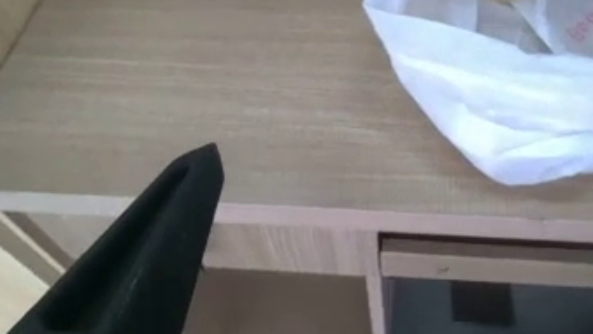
Operator: At what distance from the camera does point [253, 238] appear?
Robot: 0.490 m.
Operator: distance point [253, 238] and point [258, 13]
Robot: 0.199 m.
Operator: What's the distance to point [335, 95] from the camera position?
Robot: 0.458 m.
Operator: What's the depth to point [402, 64]?
Robot: 0.390 m.
